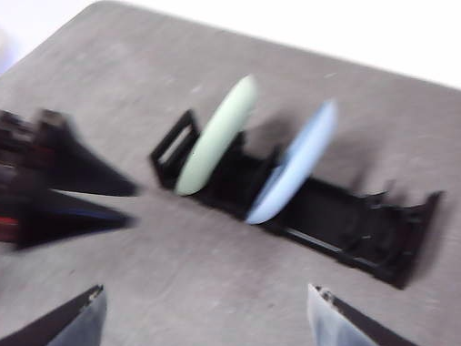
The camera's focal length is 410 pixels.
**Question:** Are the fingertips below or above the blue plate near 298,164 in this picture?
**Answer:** Below.

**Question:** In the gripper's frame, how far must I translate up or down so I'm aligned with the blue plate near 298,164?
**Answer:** 4.3 cm down.

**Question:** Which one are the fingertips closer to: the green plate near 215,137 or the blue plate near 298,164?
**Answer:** The blue plate.

